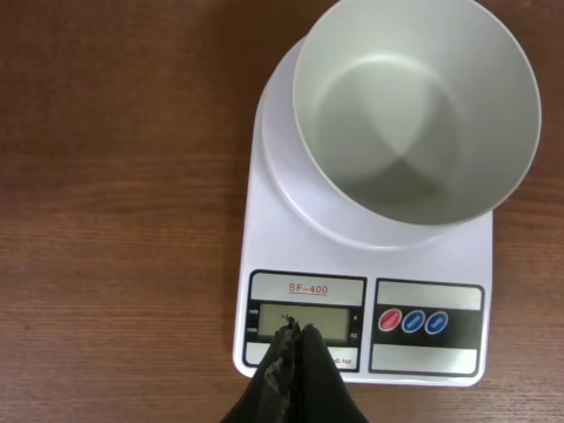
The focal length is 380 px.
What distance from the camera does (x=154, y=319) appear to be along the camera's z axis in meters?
0.235

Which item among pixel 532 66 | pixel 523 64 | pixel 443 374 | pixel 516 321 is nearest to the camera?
pixel 523 64

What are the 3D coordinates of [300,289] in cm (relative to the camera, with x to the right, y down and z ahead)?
(1.1, 4.5, 22.1)

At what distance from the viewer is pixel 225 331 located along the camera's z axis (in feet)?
0.773

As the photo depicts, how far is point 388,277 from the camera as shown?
0.223 m

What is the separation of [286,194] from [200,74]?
0.366ft

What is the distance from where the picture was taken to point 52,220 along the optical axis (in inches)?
9.50

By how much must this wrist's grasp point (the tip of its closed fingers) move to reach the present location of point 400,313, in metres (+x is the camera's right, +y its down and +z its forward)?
(0.065, 0.027, 0.128)

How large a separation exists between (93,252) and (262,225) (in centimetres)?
10.6

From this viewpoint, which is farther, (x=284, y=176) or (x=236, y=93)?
(x=236, y=93)

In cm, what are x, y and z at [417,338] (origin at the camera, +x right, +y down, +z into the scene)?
(8.1, 7.6, 22.3)

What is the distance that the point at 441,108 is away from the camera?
0.712 feet

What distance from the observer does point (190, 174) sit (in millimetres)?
250

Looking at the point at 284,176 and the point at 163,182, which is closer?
the point at 284,176

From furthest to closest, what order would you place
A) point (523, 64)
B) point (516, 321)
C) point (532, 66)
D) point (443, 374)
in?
point (532, 66) > point (516, 321) > point (443, 374) > point (523, 64)

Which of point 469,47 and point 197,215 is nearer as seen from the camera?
point 469,47

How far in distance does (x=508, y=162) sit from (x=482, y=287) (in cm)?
8.6

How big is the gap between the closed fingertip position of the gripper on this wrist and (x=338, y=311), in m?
0.132

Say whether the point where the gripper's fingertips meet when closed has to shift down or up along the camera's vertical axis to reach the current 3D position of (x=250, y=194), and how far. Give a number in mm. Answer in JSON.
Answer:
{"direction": "up", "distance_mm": 44}

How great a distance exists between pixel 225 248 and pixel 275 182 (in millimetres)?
58

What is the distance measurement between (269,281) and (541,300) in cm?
18.7

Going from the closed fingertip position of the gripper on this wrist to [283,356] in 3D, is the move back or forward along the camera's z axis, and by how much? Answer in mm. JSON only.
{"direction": "back", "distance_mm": 20}

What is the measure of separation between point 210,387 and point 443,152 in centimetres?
19.5

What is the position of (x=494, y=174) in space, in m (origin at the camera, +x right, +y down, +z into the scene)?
(0.105, -0.018, 0.181)

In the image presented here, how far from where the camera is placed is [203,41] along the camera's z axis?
265mm

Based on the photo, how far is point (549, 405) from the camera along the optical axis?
237mm

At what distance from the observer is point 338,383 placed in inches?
2.57
